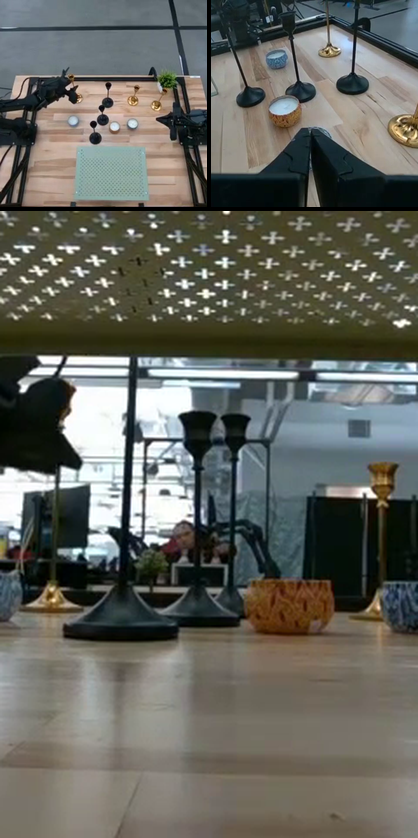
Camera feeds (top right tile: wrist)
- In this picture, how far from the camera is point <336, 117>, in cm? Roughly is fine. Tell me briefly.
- Seen from the camera, point <336, 117> lies at a depth of 35cm.
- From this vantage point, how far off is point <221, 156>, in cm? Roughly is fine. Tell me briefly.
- Along the camera's viewing axis, point <221, 156> is 30cm out.
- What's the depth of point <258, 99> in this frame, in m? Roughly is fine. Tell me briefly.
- Seen from the camera, point <258, 99> lies at a depth of 0.40m.
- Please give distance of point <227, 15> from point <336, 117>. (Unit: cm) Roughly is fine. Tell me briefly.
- The actual distance between point <227, 15> and point <336, 117> is close to 54cm.
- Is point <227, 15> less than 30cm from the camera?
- no
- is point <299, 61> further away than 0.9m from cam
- no
